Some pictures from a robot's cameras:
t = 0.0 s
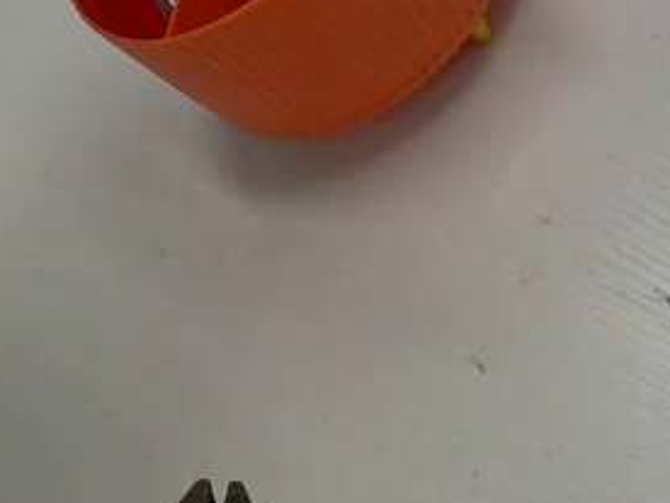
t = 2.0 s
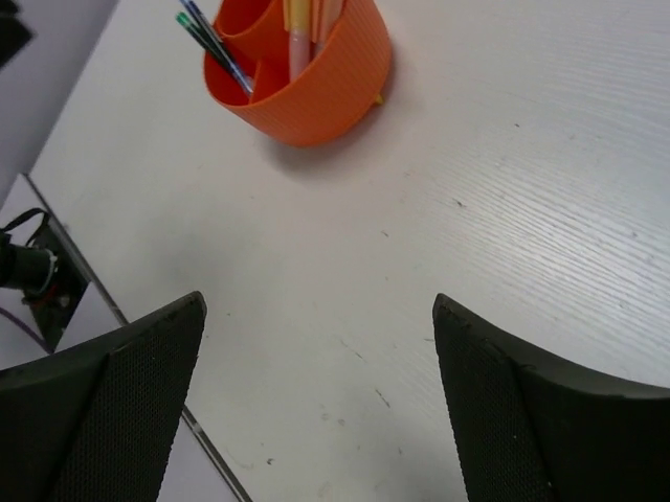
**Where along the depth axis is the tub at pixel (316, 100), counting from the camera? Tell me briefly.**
309 millimetres, roughly.

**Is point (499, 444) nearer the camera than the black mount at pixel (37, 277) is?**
yes

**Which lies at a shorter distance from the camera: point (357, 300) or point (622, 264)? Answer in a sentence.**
Point (622, 264) is closer to the camera.

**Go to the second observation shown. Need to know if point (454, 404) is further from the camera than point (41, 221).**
no

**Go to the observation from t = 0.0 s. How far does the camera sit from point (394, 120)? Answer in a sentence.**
That's 373 millimetres.

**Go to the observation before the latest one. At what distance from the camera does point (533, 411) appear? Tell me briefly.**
301 millimetres or so.

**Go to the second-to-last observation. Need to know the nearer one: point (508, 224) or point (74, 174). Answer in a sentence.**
Point (508, 224) is in front.

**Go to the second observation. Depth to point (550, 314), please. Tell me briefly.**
Roughly 256 millimetres from the viewpoint.

